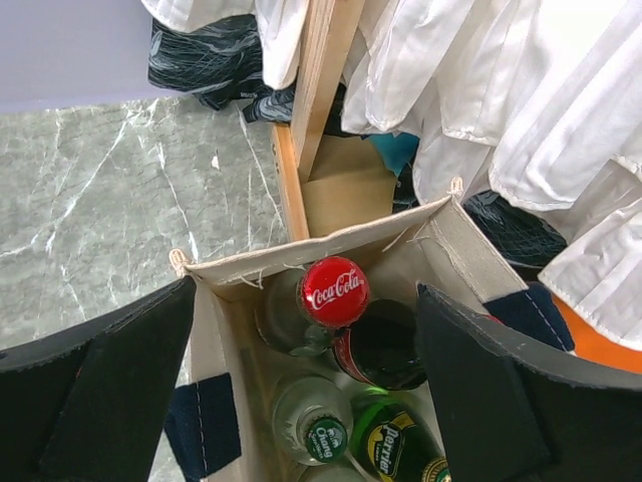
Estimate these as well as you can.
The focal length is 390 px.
How far is the canvas bag at (x=431, y=243) beyond where the jaws currently end, along the gripper axis?
a) 0.03 m
b) 0.06 m
b
Tell me which way, left or right, the TCP should go for the red cap at (x=335, y=290).
a) left
b) right
b
How far must the end effector move forward until its tips are level with the wooden stand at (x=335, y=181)?
a) 0.27 m
b) 1.97 m
c) 0.52 m
d) 1.01 m
a
Which way must you shift to be aligned with the canvas bag at (x=431, y=243): left or right?
a) right
b) left
a
How far is the green bottle at (x=393, y=444) laterally from where the fingertips are?
a) 0.06 m to the right
b) 0.06 m to the left
a
